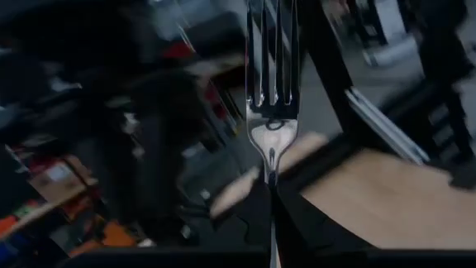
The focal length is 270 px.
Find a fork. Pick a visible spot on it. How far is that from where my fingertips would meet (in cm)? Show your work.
Where the fingertips would meet: at (276, 198), depth: about 11.0 cm
Fork: at (272, 112), depth: about 10.9 cm
Ahead = object depth - fingertip depth = 10.9 - 11.0 = -0.1 cm
Right of the fingertips: about -0.2 cm
Down from the fingertips: about -3.5 cm
Total distance = sqrt(ahead^2 + right^2 + down^2) = sqrt((-0.1)^2 + (-0.2)^2 + (-3.5)^2) = 3.5 cm
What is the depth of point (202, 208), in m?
0.483
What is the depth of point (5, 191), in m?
3.166
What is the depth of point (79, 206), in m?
2.595
